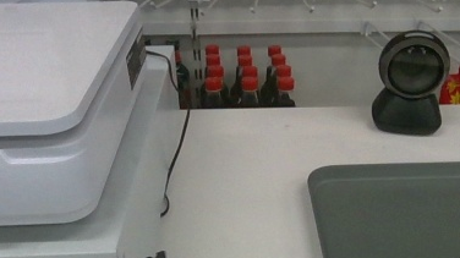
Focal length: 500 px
Query: how long is the thing, the scanner near [411, 81]
Round it. Tell me briefly.
Result: 5 inches.
Query: Ignore everything else; how wide is the scanner near [411, 81]? Round it. Tell me briefly.
Result: Something like 3 inches.
Query: The scanner near [411, 81] is how far from the camera? Round it. Tell me briefly.
Result: It's roughly 26 inches from the lens.
